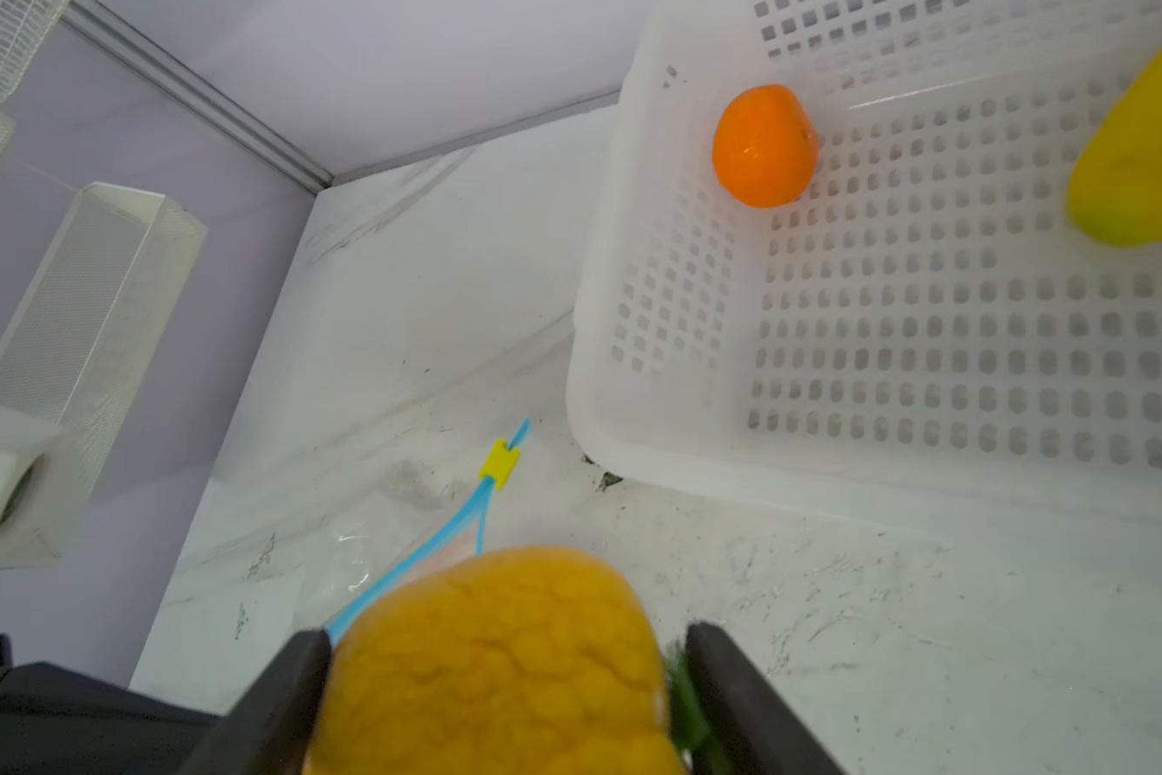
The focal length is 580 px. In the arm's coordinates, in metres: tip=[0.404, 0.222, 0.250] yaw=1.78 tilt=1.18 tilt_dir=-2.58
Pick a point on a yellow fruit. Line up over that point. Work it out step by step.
Yellow fruit: at (493, 717)
Spot straight below the gripper: (495, 656)
Gap right in the image: about 0.018 m
Gap up in the image: about -0.008 m
Image right, in the arm's axes = (cos(yaw), sin(yaw)) = (cos(1.78), sin(1.78)) = (-0.208, 0.978)
Image up, in the arm's axes = (-sin(yaw), cos(yaw)) = (-0.978, -0.208)
Move = gap right * image right + gap up * image up = 0.018 * (-0.208, 0.978) + (-0.008) * (-0.978, -0.208) = (0.004, 0.019) m
New position = tip + move = (0.404, 0.222) + (0.004, 0.019) = (0.408, 0.241) m
Distance to move = sqrt(0.004^2 + 0.019^2) = 0.019 m
Lined up already (within 0.02 m)? 0.019 < 0.02, so yes
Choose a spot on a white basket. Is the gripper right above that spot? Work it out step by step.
White basket: at (889, 354)
Spot straight below the gripper: (495, 656)
Gap right in the image: about 0.060 m
Gap up in the image: about 0.130 m
Image right, in the arm's axes = (cos(yaw), sin(yaw)) = (cos(1.78), sin(1.78)) = (-0.208, 0.978)
Image up, in the arm's axes = (-sin(yaw), cos(yaw)) = (-0.978, -0.208)
Move = gap right * image right + gap up * image up = 0.060 * (-0.208, 0.978) + 0.130 * (-0.978, -0.208) = (-0.140, 0.032) m
New position = tip + move = (0.404, 0.222) + (-0.140, 0.032) = (0.264, 0.254) m
Distance to move = sqrt((-0.140)^2 + 0.032^2) = 0.144 m
Lined up (within 0.02 m)? 0.144 >= 0.02, so no
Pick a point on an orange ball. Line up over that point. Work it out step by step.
Orange ball: at (763, 135)
Spot straight below the gripper: (495, 656)
Gap right in the image: about 0.047 m
Gap up in the image: about 0.233 m
Image right, in the arm's axes = (cos(yaw), sin(yaw)) = (cos(1.78), sin(1.78)) = (-0.208, 0.978)
Image up, in the arm's axes = (-sin(yaw), cos(yaw)) = (-0.978, -0.208)
Move = gap right * image right + gap up * image up = 0.047 * (-0.208, 0.978) + 0.233 * (-0.978, -0.208) = (-0.238, -0.002) m
New position = tip + move = (0.404, 0.222) + (-0.238, -0.002) = (0.166, 0.220) m
Distance to move = sqrt((-0.238)^2 + (-0.002)^2) = 0.238 m
Lined up already (within 0.02 m)? 0.238 >= 0.02, so no
